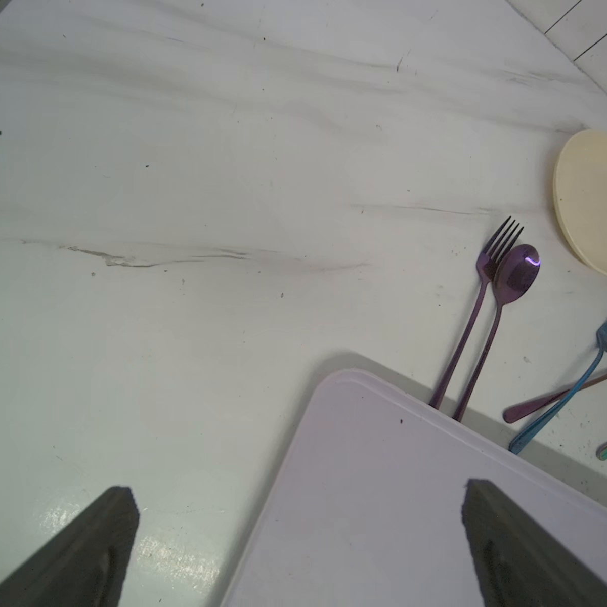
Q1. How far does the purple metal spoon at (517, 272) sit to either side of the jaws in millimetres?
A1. Right: 220 millimeters

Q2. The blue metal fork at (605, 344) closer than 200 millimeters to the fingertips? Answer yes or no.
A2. No

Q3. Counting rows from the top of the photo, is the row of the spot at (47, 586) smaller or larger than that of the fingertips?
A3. Larger

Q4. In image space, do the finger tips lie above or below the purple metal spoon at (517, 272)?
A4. Below

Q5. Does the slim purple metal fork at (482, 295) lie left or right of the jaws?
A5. Right

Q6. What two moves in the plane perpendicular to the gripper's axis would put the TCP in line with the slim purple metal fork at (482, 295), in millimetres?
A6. Right: 190 millimeters, down: 48 millimeters

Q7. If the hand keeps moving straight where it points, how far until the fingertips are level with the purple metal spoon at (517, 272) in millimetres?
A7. 225 millimeters

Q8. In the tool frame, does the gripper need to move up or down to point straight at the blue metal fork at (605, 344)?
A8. Down

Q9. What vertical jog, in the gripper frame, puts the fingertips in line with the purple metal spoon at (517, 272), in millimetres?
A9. Down: 29 millimeters

